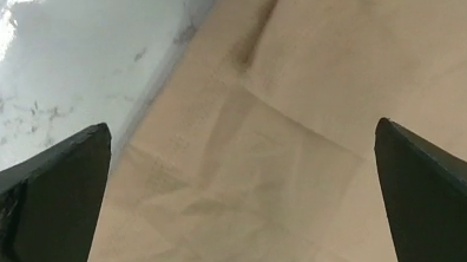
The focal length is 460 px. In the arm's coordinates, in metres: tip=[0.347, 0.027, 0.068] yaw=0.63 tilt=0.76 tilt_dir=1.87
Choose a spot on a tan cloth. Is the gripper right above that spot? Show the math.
Tan cloth: pixel (374, 4)
Going straight down, the gripper lands at: (203, 98)
Error right in the picture ≈ 0.083 m
Error up in the picture ≈ 0.041 m
Picture right, in the arm's axes = (cos(yaw), sin(yaw)) = (cos(0.63), sin(0.63)) = (0.808, 0.589)
Picture up, in the arm's axes = (-sin(yaw), cos(yaw)) = (-0.589, 0.808)
Move = error right × picture right + error up × picture up = 0.083 × (0.808, 0.589) + 0.041 × (-0.589, 0.808) = (0.043, 0.082) m
New position = tip + move = (0.347, 0.027) + (0.043, 0.082) = (0.390, 0.109) m
Distance to move = √(0.043² + 0.082²) = 0.093 m
Lined up (within 0.02 m)? 0.093 ≥ 0.02, so no
